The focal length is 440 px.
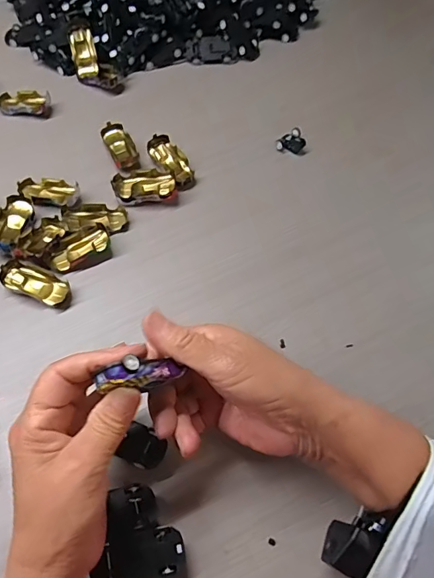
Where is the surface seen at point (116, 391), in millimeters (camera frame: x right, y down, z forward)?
(-60, 61, 246)

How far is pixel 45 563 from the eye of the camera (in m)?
0.20

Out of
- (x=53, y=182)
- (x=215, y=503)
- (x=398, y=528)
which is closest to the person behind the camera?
(x=398, y=528)

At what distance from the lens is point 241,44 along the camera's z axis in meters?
0.61

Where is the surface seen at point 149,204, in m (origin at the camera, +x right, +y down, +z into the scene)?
(-0.073, -0.084, 0.468)

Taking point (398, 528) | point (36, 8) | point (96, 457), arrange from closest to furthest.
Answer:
1. point (96, 457)
2. point (398, 528)
3. point (36, 8)

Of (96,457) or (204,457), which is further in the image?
(204,457)

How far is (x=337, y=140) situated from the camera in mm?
554

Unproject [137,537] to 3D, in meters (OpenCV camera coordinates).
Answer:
(-0.055, 0.173, 0.279)

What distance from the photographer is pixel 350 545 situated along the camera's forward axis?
0.874ft

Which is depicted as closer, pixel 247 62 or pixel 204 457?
pixel 204 457

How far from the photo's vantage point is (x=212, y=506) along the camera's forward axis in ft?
1.02

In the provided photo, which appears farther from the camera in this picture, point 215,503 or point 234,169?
point 234,169

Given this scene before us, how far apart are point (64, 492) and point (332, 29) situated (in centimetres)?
69.3

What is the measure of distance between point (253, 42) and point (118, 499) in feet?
1.90

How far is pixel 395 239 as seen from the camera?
0.47m

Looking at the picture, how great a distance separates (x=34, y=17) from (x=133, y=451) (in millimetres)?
577

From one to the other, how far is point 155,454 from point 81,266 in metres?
0.20

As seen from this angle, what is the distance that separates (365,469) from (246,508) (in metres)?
0.10

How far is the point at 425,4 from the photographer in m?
0.75

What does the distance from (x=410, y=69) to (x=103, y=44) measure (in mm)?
409

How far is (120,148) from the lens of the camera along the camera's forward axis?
513 mm

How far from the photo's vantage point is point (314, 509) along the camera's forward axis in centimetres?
30.6
